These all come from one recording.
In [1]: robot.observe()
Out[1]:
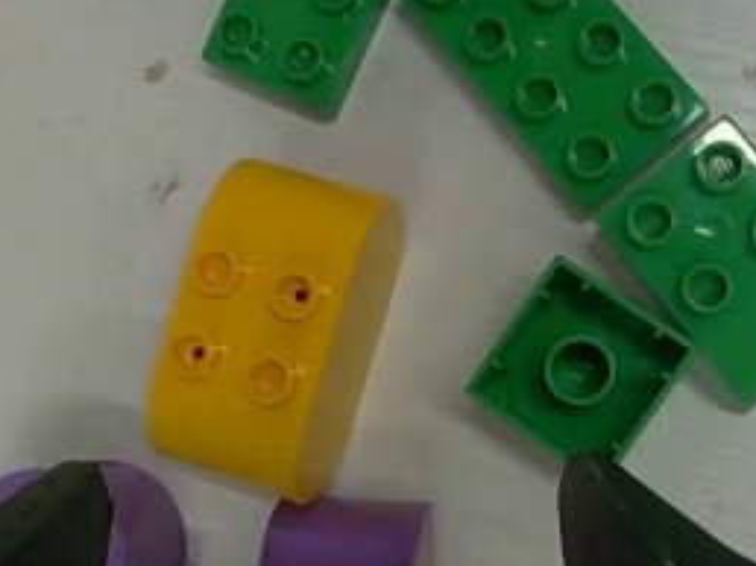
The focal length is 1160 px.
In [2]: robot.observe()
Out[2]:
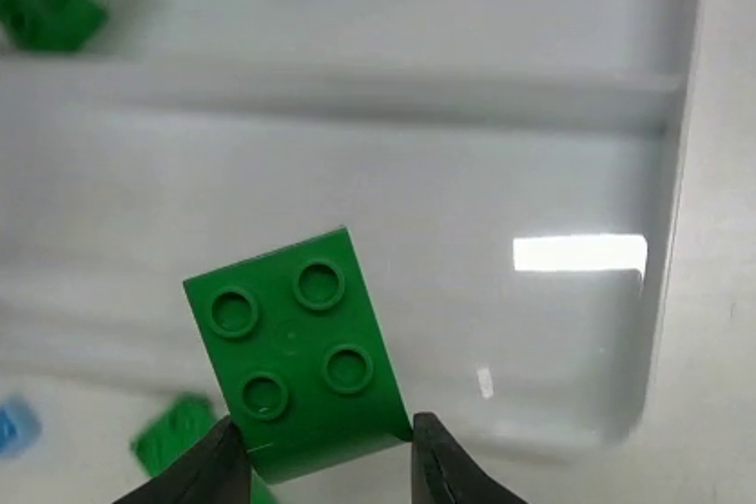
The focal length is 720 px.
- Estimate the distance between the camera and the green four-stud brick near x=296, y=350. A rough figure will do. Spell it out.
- five inches
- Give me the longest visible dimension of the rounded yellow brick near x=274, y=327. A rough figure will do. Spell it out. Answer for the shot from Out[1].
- two inches
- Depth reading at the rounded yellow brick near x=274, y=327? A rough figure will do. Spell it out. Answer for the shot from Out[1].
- eight inches
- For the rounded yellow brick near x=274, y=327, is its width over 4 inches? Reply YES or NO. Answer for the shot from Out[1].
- NO
